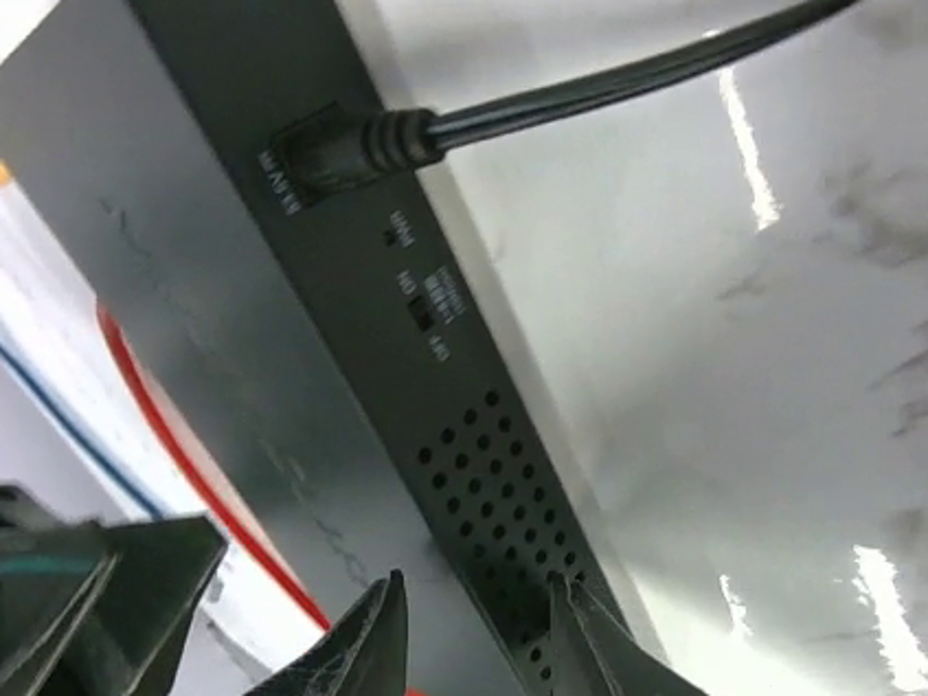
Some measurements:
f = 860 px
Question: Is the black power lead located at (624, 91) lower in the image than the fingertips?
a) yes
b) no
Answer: b) no

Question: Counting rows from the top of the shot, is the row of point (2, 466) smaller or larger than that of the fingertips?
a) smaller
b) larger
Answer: a) smaller

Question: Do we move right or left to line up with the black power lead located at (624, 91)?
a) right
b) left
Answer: a) right

